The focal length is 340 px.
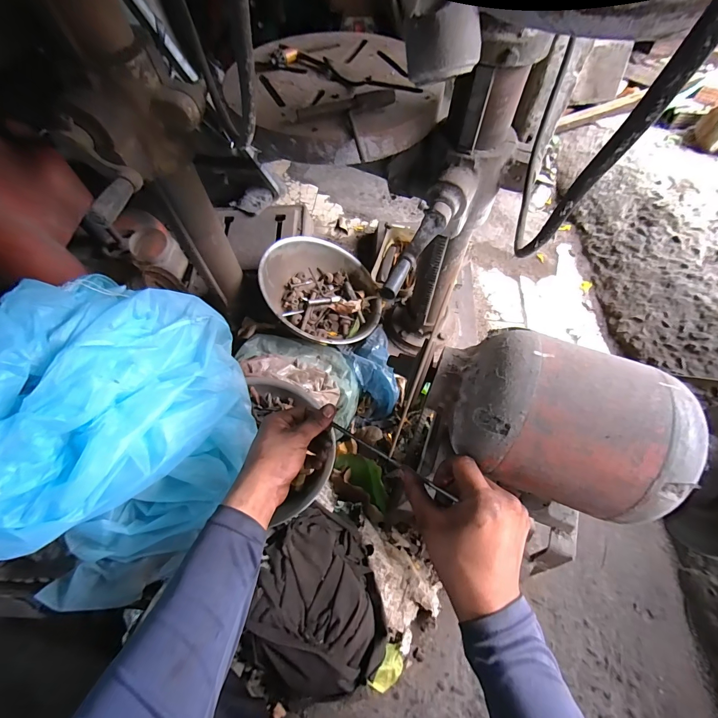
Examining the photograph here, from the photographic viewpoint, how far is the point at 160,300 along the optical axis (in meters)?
0.468

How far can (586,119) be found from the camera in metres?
1.128

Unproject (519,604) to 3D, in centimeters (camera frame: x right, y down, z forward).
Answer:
(12.5, 19.1, 26.4)

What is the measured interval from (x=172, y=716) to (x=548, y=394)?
364mm

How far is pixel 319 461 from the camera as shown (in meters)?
0.404

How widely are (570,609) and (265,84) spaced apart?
937 mm

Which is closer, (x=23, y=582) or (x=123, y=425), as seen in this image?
(x=123, y=425)

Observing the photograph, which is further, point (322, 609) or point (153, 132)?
point (322, 609)

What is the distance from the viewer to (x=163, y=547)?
0.388 m

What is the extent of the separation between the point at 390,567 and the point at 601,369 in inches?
19.04

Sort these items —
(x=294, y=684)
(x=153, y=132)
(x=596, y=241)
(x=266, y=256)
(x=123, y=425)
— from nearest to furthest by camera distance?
1. (x=123, y=425)
2. (x=153, y=132)
3. (x=294, y=684)
4. (x=266, y=256)
5. (x=596, y=241)

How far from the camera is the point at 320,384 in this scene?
672 millimetres

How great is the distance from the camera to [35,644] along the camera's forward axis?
23.28 inches

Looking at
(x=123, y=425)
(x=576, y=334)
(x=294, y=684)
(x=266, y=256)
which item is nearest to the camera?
(x=123, y=425)

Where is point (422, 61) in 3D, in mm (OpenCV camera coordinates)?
(58, -270, 308)

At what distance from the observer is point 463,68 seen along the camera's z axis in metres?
0.310

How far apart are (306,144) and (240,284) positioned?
0.403 meters

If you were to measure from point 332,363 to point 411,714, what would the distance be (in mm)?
602

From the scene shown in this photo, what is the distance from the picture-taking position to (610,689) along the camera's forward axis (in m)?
0.543

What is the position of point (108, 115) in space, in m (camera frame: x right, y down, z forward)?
(-0.279, -0.270, 0.377)

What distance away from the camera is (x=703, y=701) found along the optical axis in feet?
1.750

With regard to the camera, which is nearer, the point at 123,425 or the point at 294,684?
the point at 123,425

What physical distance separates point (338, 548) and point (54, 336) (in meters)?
0.490
